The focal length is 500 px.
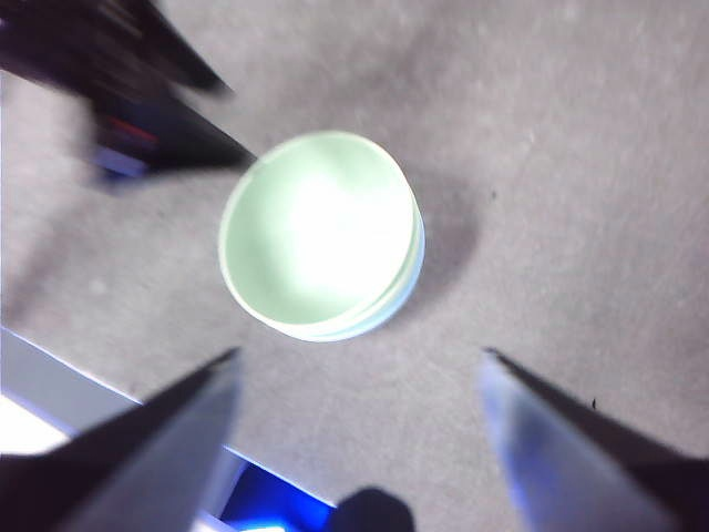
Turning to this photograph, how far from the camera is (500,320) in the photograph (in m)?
0.36

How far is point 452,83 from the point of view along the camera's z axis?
1.433 feet

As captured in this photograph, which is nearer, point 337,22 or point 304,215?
point 304,215

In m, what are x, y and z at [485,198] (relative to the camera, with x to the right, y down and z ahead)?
(0.096, -0.051, 0.392)

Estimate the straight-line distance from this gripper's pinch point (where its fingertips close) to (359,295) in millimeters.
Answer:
240

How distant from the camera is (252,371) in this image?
0.39 meters

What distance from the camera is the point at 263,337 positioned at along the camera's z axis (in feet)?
1.31

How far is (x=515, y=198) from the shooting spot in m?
0.39

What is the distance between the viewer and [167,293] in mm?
435

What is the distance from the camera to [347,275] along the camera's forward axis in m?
0.39

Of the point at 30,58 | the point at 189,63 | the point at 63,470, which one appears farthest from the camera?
the point at 189,63

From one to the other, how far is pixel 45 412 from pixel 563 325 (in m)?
0.42

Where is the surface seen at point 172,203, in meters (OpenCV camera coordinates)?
(-0.179, -0.057, 0.469)

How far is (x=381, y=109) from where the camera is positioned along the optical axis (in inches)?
17.55

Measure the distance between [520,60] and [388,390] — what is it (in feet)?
0.97

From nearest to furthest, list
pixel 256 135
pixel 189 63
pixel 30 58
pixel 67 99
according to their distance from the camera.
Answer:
pixel 30 58 → pixel 189 63 → pixel 256 135 → pixel 67 99

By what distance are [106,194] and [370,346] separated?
0.31 metres

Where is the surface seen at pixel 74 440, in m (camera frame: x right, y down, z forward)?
(-0.049, 0.030, 0.084)

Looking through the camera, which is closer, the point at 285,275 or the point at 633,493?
the point at 633,493

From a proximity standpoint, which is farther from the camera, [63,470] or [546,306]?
[546,306]

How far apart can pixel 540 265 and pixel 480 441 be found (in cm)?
13.1

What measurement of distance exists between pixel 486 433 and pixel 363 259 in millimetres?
152

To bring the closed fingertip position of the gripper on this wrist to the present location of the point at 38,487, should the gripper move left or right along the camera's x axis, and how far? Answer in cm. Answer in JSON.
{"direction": "left", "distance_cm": 3.8}

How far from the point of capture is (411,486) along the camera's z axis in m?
0.34

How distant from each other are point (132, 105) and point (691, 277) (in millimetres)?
350

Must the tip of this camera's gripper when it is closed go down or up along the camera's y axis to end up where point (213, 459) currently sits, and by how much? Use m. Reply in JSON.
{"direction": "down", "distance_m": 0.017}

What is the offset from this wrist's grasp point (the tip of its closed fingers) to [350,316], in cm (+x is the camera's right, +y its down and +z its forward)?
(-0.8, 0.7, 17.8)
